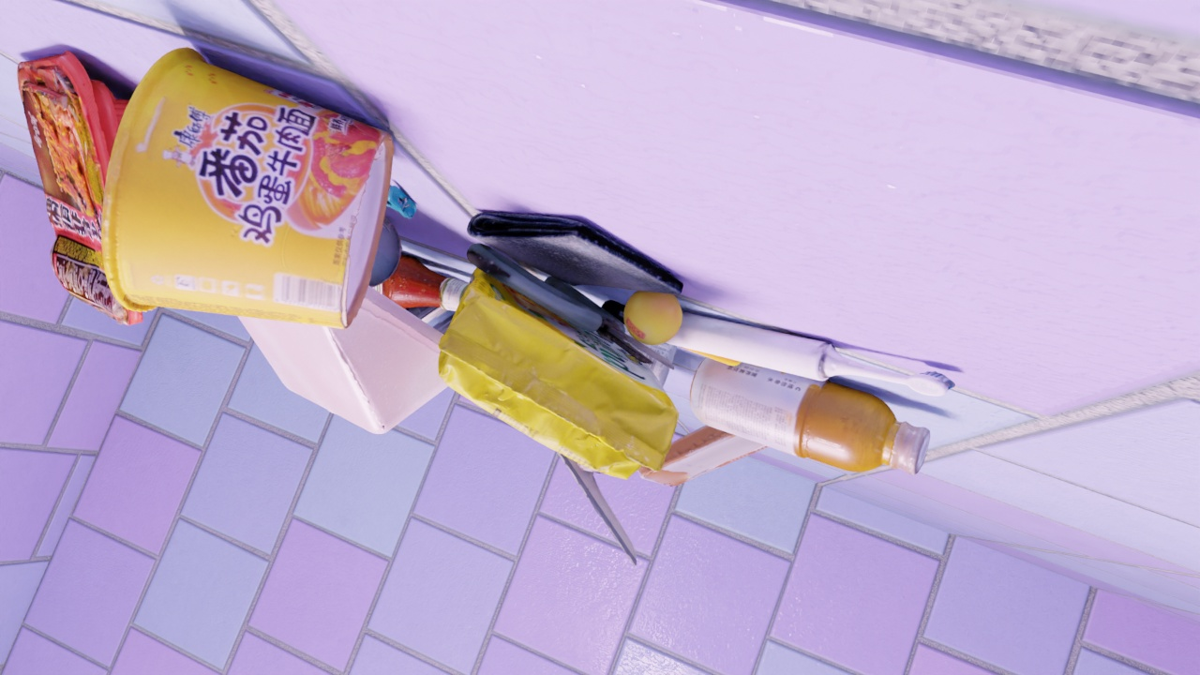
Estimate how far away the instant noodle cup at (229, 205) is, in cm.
45.2
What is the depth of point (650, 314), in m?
0.569
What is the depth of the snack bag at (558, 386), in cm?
62.4
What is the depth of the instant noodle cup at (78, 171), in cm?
63.8
